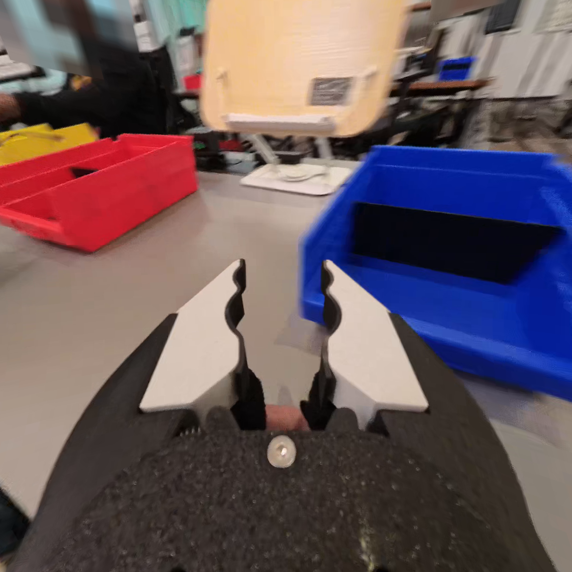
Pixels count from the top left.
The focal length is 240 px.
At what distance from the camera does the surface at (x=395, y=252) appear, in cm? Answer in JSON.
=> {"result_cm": 30.4}
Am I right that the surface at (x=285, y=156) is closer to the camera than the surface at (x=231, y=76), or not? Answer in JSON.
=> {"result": false}
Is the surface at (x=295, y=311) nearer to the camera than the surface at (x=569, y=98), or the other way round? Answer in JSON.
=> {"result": "surface at (x=295, y=311)"}
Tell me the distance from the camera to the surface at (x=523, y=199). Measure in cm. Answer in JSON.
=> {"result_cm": 31.5}
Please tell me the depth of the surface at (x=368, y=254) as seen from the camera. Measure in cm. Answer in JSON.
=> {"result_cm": 32.2}
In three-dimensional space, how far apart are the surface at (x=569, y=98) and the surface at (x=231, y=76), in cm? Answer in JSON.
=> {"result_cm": 688.2}
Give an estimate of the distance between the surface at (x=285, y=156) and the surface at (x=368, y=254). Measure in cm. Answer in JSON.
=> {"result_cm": 43.5}
